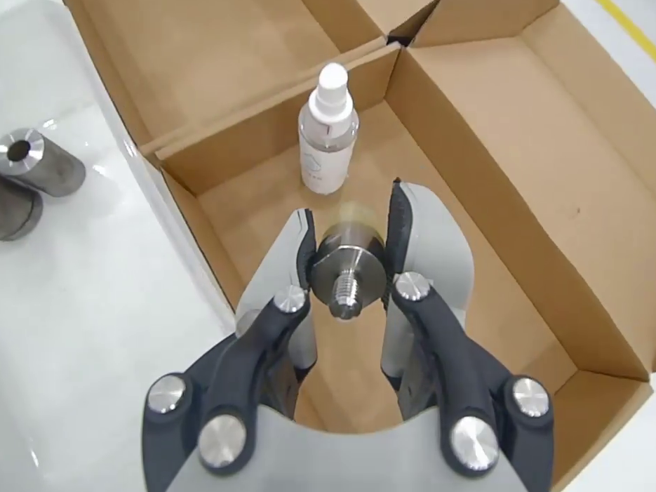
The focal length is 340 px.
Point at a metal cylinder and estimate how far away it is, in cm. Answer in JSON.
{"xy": [29, 158], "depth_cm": 23.2}
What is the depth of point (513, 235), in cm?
27.9
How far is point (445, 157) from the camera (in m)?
0.30
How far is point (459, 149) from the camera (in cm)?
28.5
